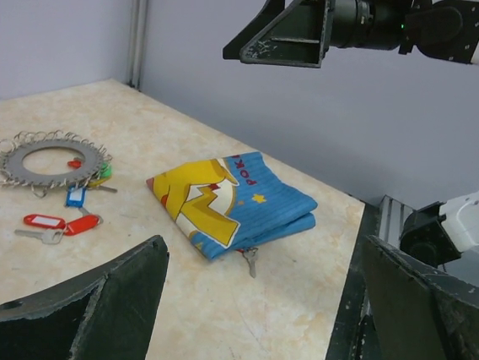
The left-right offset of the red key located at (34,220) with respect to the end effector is 298 mm left.
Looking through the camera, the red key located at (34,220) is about 422 mm away.
